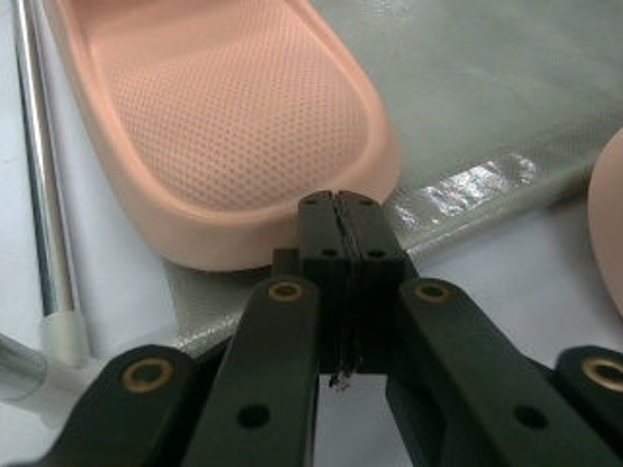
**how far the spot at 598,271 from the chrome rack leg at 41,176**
18.2 cm

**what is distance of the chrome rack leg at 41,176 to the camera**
14.3 cm

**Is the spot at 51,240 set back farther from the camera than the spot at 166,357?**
Yes

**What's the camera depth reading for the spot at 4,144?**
15.8 cm

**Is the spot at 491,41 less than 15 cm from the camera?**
No

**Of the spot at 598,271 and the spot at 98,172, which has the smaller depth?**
The spot at 598,271

